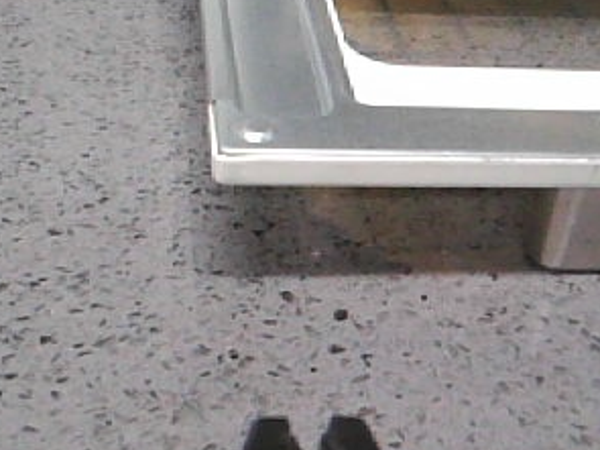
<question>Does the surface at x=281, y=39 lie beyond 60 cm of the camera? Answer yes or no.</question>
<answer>no</answer>
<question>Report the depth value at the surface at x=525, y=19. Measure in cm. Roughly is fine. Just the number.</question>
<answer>33</answer>
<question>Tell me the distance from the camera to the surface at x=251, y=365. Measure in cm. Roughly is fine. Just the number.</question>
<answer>19</answer>
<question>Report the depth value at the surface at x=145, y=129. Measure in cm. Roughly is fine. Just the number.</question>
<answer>26</answer>
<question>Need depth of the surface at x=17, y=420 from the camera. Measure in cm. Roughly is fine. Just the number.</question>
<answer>18</answer>
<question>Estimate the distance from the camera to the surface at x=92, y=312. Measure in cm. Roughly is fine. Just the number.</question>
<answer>20</answer>
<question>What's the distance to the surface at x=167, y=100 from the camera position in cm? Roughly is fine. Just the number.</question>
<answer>27</answer>
